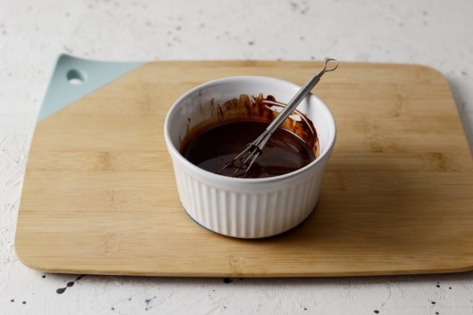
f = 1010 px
> How far from the camera would you say the melted chocolate @ [244, 132] is?
Approximately 58.6 centimetres.
> Tell me which of the white ceramic ramekin @ [246, 193] and the teal silicone corner of board @ [79, 80] sits nearer to the lens.
The white ceramic ramekin, by the look of it.
> Which of the metal utensil @ [284, 114] and the point at [21, 75] is the camera farther from?
I'd go with the point at [21, 75].
> I'd like to know the distance between the metal utensil @ [284, 114] and the teal silicone corner of board @ [79, 80].
17.9 centimetres or so.
> Roughly how much farther back than the coiled metal whisk handle @ [300, 97] is the point at [457, 44]?
18.0 centimetres more distance.
> How far apart are the coiled metal whisk handle @ [300, 97] and the white ceramic ramekin @ [246, 193] in real space, point to point?
I get 7.0 centimetres.
> Could you estimate how far the point at [214, 247] is from the camera?
Somewhere near 54.7 centimetres.
> Less than 40 centimetres from the camera: is that where the point at [419, 55] is?
no
